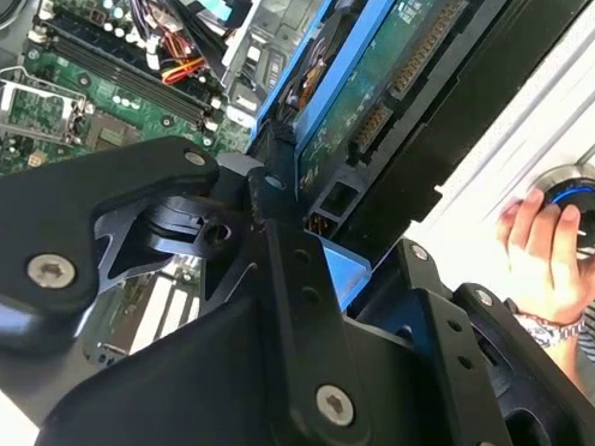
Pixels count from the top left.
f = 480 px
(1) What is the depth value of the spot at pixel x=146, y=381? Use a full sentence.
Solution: The spot at pixel x=146, y=381 sits 6.2 cm from the camera.
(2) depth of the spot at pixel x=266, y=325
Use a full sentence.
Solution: The distance between the camera and the spot at pixel x=266, y=325 comes out to 7.7 cm.
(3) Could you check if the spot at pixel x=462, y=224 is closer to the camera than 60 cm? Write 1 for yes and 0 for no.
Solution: 1
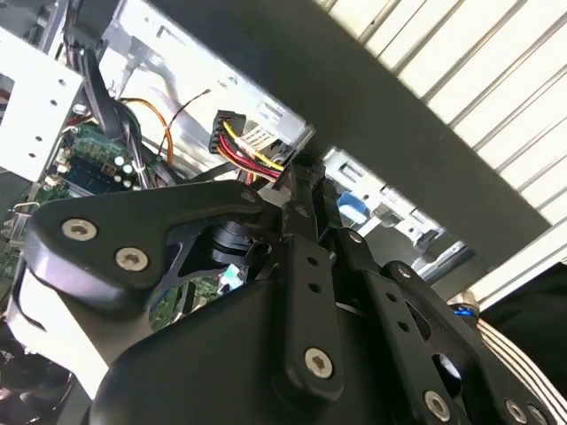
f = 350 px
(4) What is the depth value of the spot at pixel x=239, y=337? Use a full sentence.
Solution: The spot at pixel x=239, y=337 sits 6.9 cm from the camera.
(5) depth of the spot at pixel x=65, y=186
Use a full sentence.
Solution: The distance between the camera and the spot at pixel x=65, y=186 comes out to 31.6 cm.
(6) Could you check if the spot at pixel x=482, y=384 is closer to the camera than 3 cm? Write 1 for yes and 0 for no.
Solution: 0
